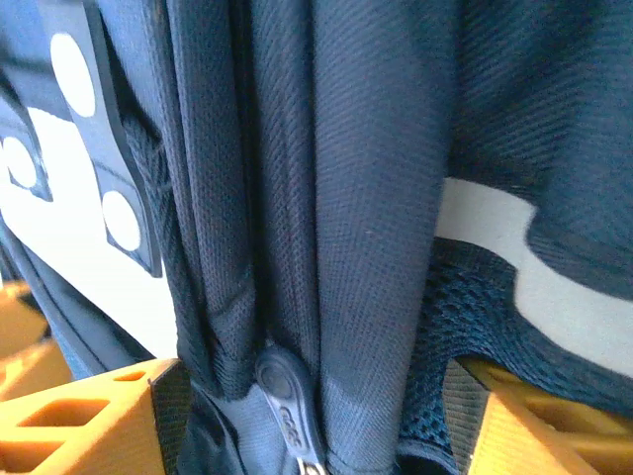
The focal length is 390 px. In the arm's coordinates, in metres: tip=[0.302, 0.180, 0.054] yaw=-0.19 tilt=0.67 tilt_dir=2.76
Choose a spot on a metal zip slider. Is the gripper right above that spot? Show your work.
Metal zip slider: pixel (284, 380)
Where the gripper would land: (322, 383)
Offset right in the picture ≈ -0.002 m
Offset up in the picture ≈ 0.007 m
Picture right, in the arm's axes = (cos(yaw), sin(yaw)) = (cos(-0.19), sin(-0.19)) = (0.982, -0.189)
Picture up, in the arm's axes = (-sin(yaw), cos(yaw)) = (0.189, 0.982)
Move = offset right · picture right + offset up · picture up = -0.002 · (0.982, -0.189) + 0.007 · (0.189, 0.982) = (-0.001, 0.007) m
New position = tip + move = (0.302, 0.180) + (-0.001, 0.007) = (0.301, 0.187) m
Length of the move = √((-0.001)² + 0.007²) = 0.007 m
Lined up (within 0.02 m)? 0.007 < 0.02, so yes
